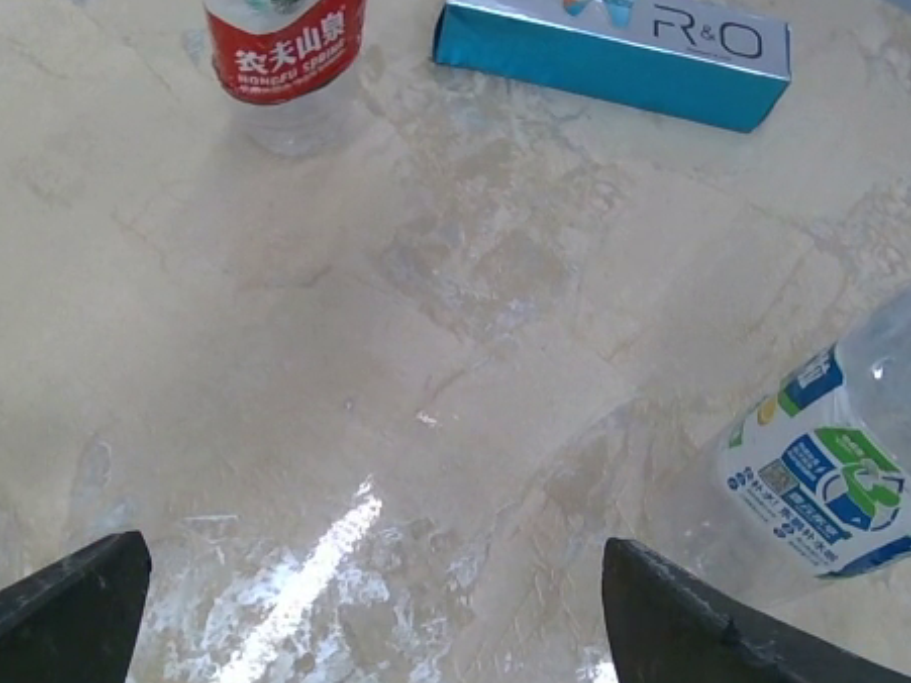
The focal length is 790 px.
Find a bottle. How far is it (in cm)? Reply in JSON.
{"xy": [901, 439], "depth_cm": 20.4}
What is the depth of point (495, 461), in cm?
34.1
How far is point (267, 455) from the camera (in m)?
0.329
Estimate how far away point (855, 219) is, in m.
0.429
